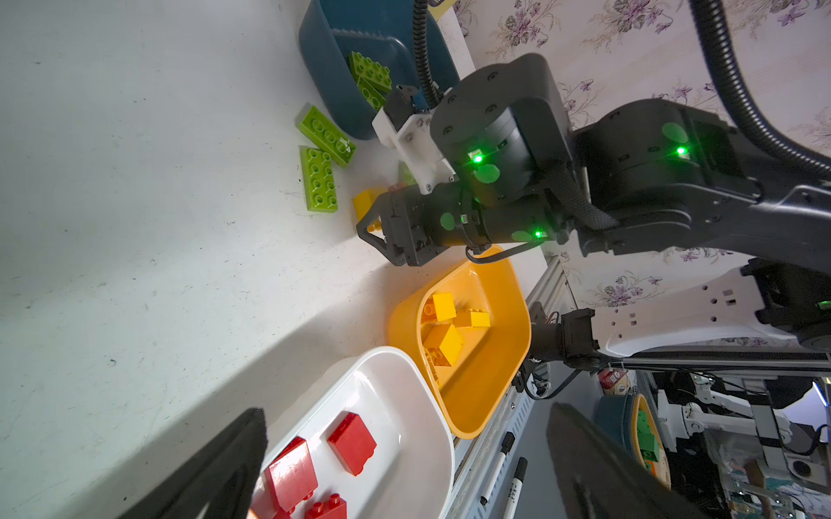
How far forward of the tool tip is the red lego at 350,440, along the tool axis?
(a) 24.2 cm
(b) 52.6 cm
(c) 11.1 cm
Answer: (c) 11.1 cm
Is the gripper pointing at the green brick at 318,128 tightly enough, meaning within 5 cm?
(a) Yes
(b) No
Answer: (b) No
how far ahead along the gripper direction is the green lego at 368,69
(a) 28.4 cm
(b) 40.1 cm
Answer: (b) 40.1 cm
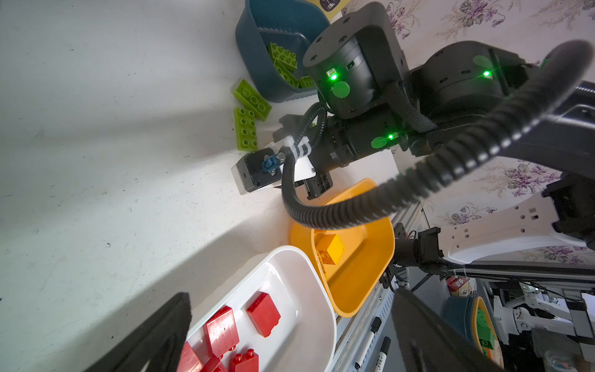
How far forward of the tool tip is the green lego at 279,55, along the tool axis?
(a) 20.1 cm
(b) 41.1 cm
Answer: (b) 41.1 cm
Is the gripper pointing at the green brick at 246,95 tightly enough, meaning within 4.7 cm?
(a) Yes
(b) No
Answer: (b) No
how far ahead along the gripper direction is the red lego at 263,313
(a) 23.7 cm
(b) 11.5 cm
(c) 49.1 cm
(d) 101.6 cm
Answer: (b) 11.5 cm
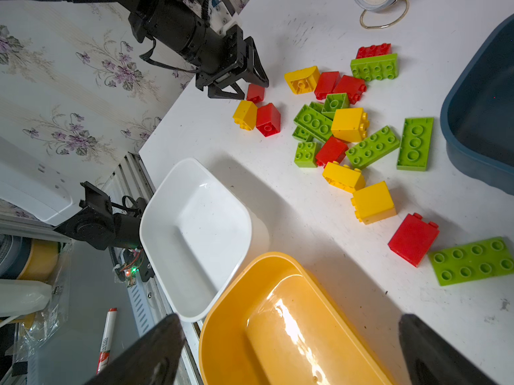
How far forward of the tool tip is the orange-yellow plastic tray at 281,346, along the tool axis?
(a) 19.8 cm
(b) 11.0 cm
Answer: (b) 11.0 cm
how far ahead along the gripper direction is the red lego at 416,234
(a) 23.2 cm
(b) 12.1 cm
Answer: (b) 12.1 cm
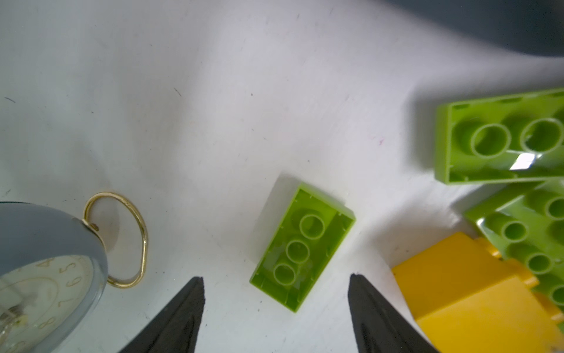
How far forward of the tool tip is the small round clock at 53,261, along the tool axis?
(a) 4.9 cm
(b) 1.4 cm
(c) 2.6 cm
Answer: (b) 1.4 cm
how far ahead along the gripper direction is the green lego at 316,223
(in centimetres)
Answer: 2.1 cm
